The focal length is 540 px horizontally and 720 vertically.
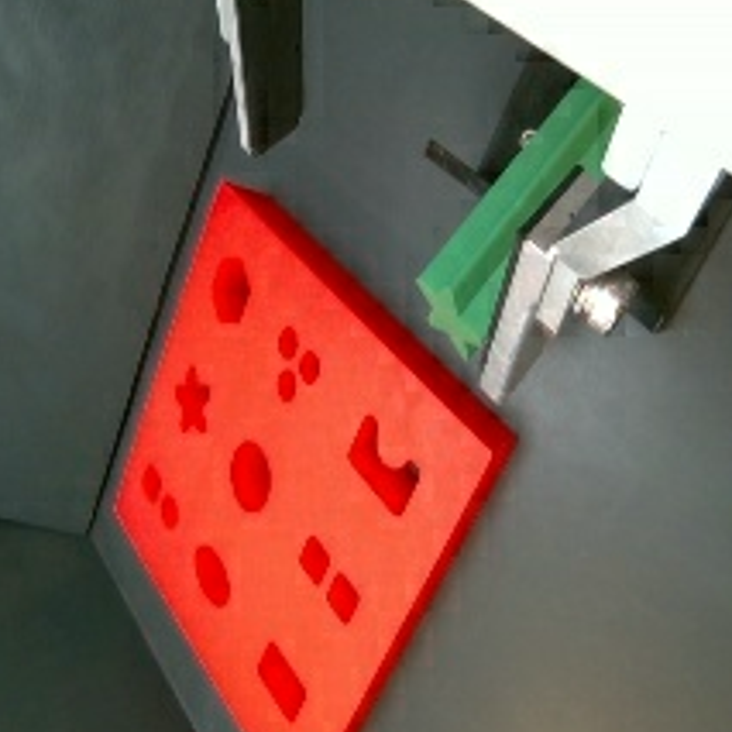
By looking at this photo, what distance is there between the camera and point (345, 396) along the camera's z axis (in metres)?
0.319

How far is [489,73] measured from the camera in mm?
320

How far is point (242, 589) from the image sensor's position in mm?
365

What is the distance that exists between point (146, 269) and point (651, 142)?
0.436 meters

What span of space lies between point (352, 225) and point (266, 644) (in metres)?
0.219

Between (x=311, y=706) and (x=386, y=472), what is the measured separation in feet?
0.396

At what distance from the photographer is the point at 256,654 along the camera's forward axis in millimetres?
361

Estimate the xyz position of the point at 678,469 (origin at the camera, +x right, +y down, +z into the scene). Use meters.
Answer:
(0.158, 0.039, 0.279)

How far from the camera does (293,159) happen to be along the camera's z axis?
1.291ft

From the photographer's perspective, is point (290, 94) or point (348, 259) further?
point (348, 259)

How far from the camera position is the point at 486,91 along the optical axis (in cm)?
32.1

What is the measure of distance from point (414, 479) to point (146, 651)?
1.029 feet

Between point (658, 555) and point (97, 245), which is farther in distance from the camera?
point (97, 245)

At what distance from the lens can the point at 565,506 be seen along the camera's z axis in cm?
30.8

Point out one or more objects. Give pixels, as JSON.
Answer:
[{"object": "peg", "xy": [524, 201]}]

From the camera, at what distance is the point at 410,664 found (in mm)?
359

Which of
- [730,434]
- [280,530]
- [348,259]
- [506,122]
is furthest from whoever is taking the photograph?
[348,259]

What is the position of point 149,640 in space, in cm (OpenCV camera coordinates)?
(-20.1, 19.2, 49.5)
